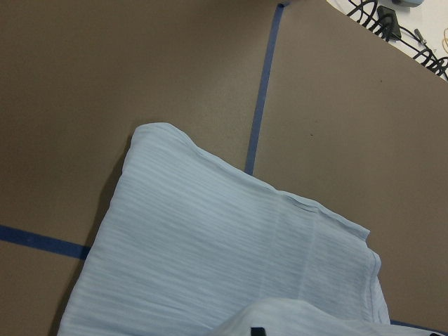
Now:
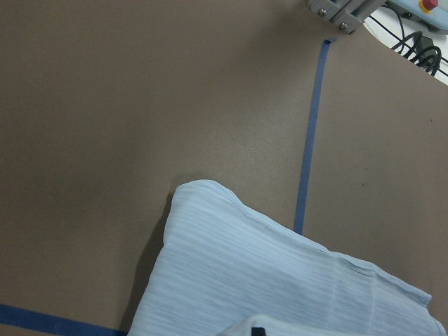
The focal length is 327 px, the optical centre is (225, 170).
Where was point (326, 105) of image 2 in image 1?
[278, 63]
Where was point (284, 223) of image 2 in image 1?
[234, 164]
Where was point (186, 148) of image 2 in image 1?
[144, 95]
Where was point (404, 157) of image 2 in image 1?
[352, 112]
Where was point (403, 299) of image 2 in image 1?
[343, 233]
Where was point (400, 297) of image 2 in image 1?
[340, 231]
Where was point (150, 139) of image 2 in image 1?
[111, 86]
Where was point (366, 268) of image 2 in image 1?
[309, 205]
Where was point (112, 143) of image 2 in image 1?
[75, 88]
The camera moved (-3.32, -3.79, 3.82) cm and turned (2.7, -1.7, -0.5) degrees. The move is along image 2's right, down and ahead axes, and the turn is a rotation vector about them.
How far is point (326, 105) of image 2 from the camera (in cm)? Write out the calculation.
Same point in image 1: (278, 63)
Lens distortion: small
Corrected for the turn = (278, 63) rotated by (-2.7, 1.7, 0.5) degrees = (288, 80)
Parallax in x = 288 - 326 = -38 px
Pixels from centre = 288 - 225 = 63 px
Depth = (focal length * move right - pixels from centre * move ahead) / parallax = (327 * (-3.32) - 63 * 3.82) / (-38) = (-1085.64 - 240.66) / (-38) = -1326.3 / (-38) = 34.9 cm
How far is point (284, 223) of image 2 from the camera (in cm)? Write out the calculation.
Same point in image 1: (234, 164)
Lens distortion: small
Corrected for the turn = (234, 164) rotated by (-2.7, 1.7, 0.5) degrees = (244, 180)
Parallax in y = 180 - 223 = -43 px
Pixels from centre = 180 - 170 = 10 px
Depth = (focal length * move down - pixels from centre * move ahead) / parallax = (327 * (-3.79) - 10 * 3.82) / (-43) = (-1239.33 - 38.2) / (-43) = -1277.53 / (-43) = 29.7 cm
